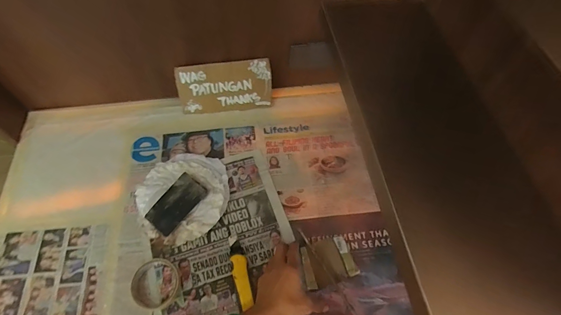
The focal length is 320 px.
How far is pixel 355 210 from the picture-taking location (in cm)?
66.0

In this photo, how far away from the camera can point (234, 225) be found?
62.6cm

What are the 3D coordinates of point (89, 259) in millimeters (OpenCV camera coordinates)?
(-363, 194, 572)

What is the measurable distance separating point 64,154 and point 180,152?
258 mm

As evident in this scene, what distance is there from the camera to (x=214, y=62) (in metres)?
0.71

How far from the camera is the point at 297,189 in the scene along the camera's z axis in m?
0.68

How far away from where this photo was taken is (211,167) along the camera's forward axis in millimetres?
668

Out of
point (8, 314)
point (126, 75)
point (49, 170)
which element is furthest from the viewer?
point (126, 75)

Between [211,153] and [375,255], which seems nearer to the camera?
[375,255]

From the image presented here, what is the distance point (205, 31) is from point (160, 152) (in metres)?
0.28

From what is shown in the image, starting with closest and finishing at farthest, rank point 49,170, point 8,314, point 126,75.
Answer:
1. point 8,314
2. point 49,170
3. point 126,75

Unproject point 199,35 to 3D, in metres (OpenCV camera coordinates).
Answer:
(-0.178, -0.265, 0.667)

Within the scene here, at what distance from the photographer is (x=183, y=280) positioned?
1.866 ft

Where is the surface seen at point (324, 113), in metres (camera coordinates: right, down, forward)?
(0.104, -0.107, 0.772)

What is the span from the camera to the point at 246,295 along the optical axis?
0.55 m

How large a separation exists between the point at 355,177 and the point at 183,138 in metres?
0.40

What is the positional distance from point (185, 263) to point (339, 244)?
0.952 ft

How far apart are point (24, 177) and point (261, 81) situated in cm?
56.9

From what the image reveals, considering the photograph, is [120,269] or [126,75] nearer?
[120,269]

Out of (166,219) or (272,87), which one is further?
(272,87)

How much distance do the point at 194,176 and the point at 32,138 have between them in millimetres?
399

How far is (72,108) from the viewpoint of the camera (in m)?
0.70

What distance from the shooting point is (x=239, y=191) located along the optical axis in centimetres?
66.2
